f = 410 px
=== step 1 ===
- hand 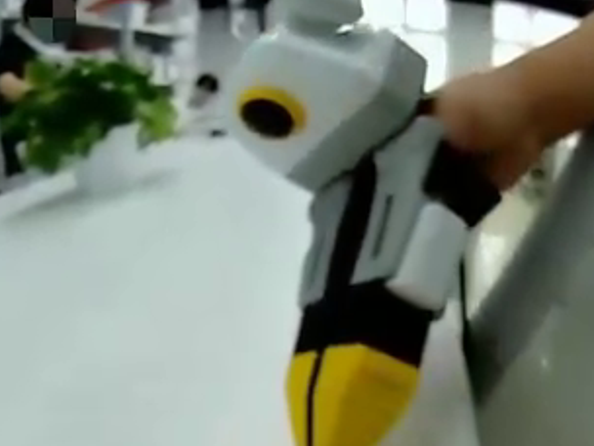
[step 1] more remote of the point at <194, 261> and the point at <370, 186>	the point at <194, 261>
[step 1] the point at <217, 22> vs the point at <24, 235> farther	the point at <217, 22>
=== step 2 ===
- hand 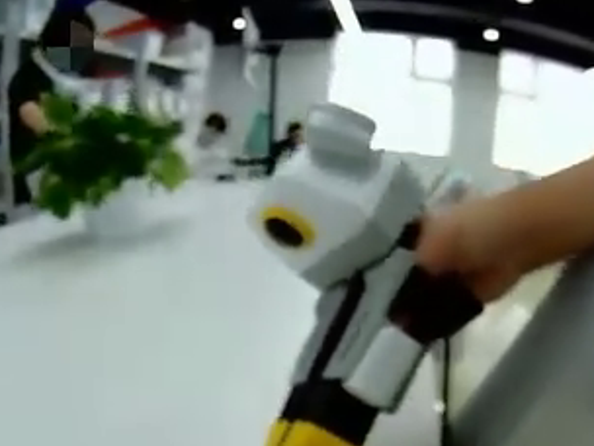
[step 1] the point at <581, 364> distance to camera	166 mm
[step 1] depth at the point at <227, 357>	232 mm
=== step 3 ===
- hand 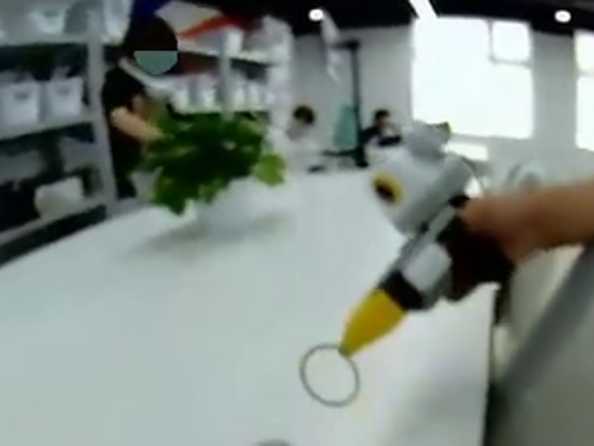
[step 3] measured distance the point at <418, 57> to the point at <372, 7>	998 mm
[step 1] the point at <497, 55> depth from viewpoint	4482 mm
